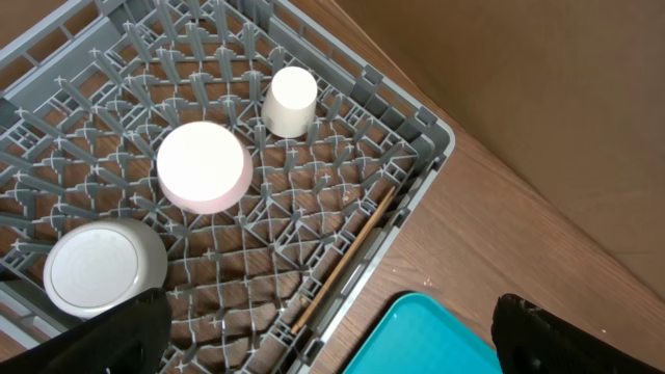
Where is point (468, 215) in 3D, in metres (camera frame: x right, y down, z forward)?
(0.226, 0.046, 0.564)

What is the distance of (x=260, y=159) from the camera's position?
49.8cm

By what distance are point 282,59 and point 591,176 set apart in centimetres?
49.5

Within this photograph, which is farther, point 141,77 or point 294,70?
point 141,77

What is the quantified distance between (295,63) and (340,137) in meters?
0.141

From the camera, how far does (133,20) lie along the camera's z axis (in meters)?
0.489

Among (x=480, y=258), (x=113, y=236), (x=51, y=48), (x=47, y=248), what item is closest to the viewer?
(x=113, y=236)

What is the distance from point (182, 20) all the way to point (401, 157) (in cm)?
39.8

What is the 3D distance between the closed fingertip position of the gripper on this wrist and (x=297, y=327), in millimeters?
386

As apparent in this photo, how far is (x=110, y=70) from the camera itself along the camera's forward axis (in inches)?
18.47

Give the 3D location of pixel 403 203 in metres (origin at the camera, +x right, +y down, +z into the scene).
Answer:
(0.094, 0.020, 0.451)

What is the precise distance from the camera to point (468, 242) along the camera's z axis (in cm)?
55.3

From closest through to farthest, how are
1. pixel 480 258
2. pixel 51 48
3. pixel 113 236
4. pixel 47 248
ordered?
1. pixel 113 236
2. pixel 47 248
3. pixel 51 48
4. pixel 480 258

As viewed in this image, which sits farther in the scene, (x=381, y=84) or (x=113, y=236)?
(x=381, y=84)

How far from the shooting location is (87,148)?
0.455 meters

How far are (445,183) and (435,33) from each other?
234 mm

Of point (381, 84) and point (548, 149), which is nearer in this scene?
point (381, 84)

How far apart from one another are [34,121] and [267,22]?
13.32 inches

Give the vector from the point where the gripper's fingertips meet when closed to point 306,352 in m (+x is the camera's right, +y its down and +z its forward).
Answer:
(-0.030, 0.153, 0.286)

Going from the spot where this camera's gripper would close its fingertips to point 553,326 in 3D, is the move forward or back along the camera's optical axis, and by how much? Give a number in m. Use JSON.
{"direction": "back", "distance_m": 0.023}

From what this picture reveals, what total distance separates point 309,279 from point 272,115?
0.753ft

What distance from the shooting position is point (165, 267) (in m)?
0.400

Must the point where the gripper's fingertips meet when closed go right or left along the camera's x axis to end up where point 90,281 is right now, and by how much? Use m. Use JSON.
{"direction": "left", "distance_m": 0.249}

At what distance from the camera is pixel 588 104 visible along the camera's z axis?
0.414m

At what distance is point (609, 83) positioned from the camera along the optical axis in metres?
0.380

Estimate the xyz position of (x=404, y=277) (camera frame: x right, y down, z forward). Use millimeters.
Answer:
(109, 138, 517)

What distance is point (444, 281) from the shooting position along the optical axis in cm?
52.9
